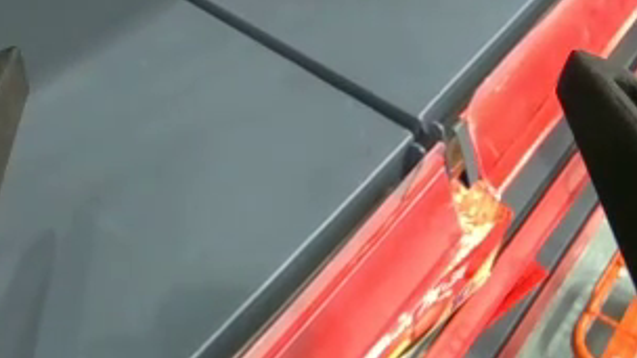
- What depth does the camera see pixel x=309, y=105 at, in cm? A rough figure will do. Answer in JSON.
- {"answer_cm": 25}
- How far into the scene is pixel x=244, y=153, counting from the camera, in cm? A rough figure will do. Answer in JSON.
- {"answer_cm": 24}
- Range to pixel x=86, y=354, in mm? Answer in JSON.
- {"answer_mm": 191}
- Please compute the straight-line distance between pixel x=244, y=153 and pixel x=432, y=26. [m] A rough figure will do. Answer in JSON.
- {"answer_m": 0.10}
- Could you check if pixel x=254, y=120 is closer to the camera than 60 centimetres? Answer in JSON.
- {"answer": true}
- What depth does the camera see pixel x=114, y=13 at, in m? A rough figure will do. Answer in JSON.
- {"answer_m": 0.28}
